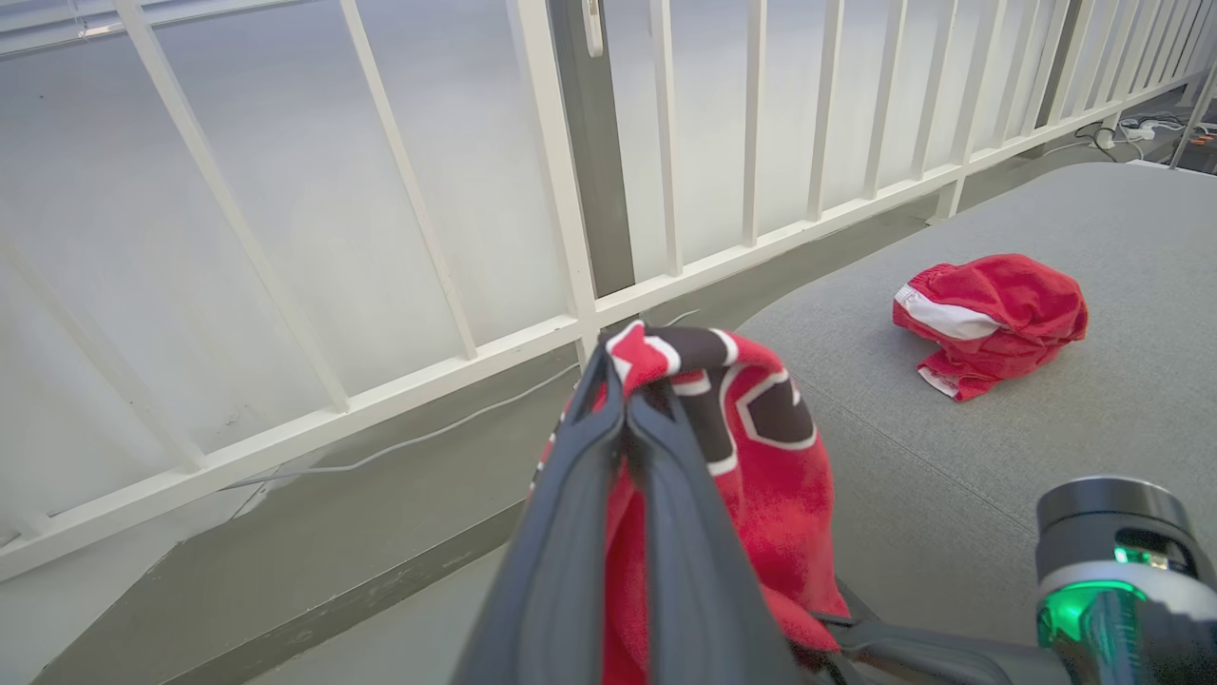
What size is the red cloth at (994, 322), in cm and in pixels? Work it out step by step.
True size ≈ 12.2 cm
Edges: (968, 263), (1019, 376)
Size in pixels = √((1019 - 968)² + (376 - 263)²) = 124 px
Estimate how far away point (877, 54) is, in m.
1.010
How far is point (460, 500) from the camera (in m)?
0.763
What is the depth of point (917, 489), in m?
0.426
